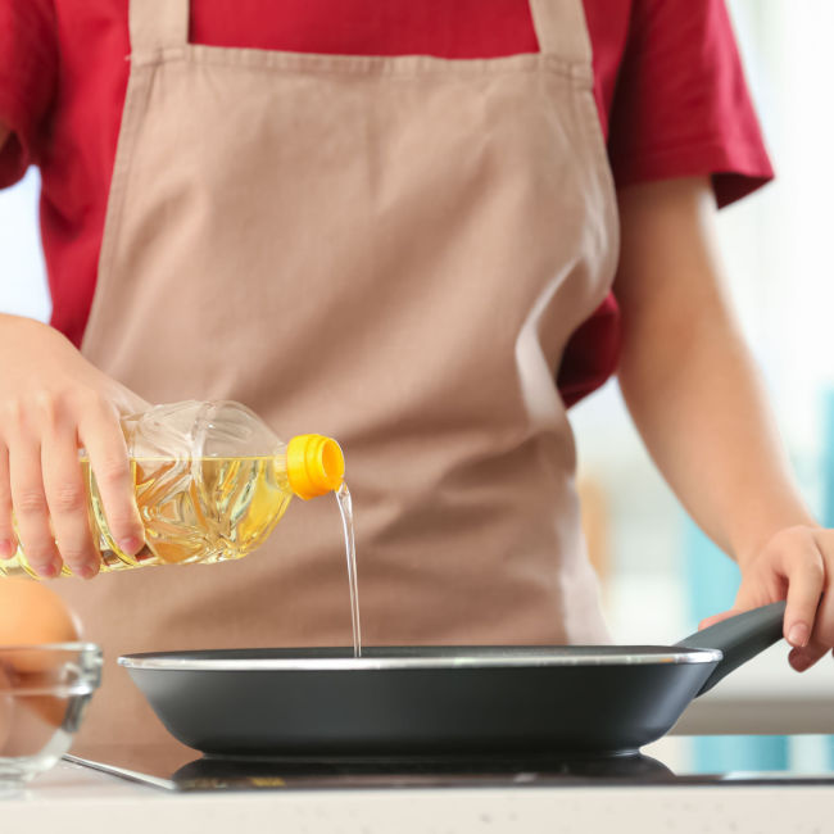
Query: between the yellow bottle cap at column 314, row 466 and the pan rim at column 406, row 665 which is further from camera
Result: The yellow bottle cap
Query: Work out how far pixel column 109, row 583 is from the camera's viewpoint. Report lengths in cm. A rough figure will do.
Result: 125 cm
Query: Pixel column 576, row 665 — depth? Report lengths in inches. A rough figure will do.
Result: 32 in
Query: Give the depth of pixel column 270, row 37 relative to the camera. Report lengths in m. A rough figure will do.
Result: 1.30 m
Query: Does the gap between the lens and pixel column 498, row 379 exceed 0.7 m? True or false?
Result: True
